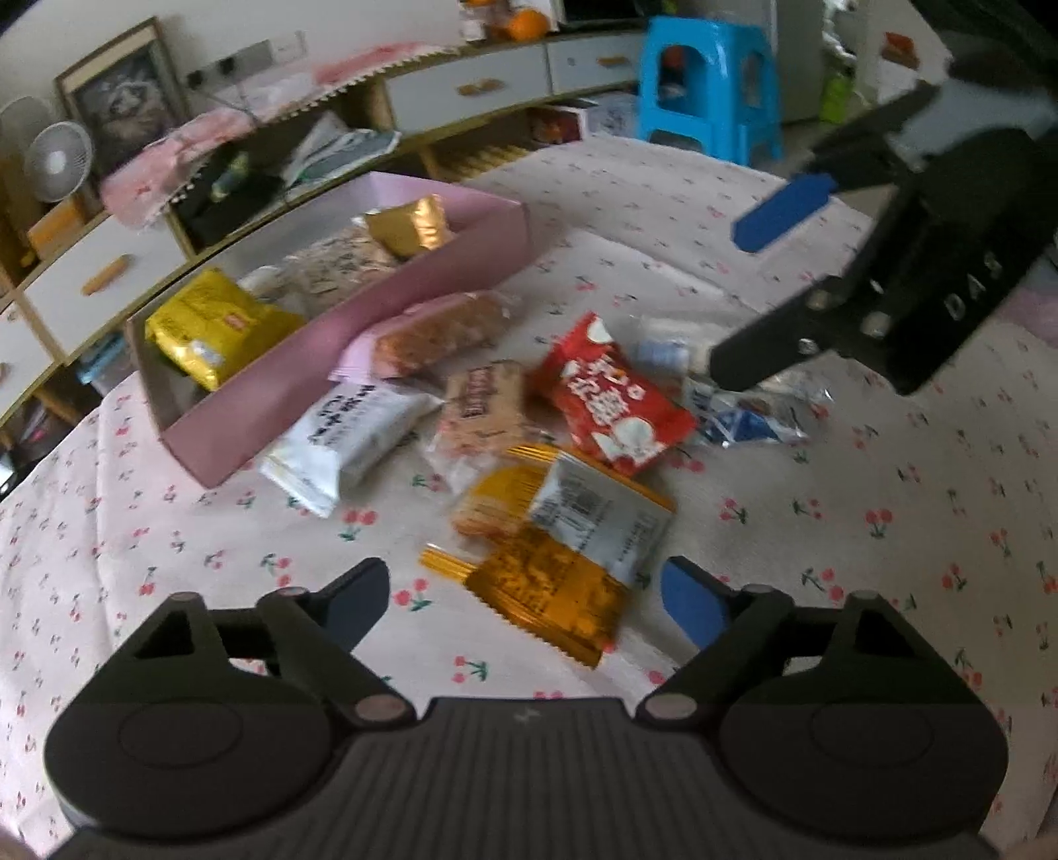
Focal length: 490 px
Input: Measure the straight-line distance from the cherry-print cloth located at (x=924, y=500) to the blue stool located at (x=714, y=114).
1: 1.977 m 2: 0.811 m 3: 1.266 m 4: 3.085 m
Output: 3
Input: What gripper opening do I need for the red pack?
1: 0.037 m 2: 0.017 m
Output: 1
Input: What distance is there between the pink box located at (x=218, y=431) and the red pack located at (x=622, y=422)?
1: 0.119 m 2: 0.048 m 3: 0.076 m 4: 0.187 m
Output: 4
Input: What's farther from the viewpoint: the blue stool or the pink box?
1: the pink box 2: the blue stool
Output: 2
